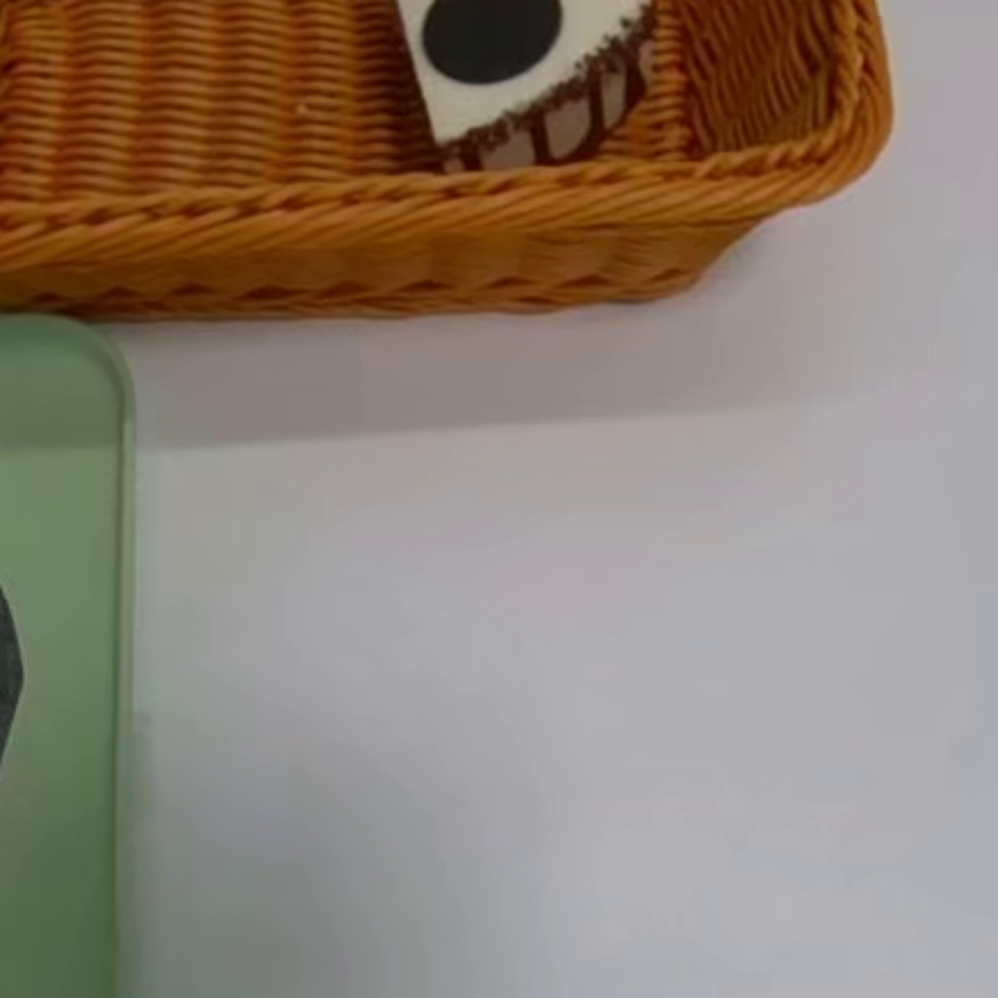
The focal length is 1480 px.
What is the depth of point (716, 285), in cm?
46.3
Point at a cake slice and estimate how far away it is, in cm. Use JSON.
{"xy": [522, 21], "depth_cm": 41.6}
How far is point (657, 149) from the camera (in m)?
0.46
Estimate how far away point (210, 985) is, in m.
0.39
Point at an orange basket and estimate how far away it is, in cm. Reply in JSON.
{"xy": [87, 117], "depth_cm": 47.9}
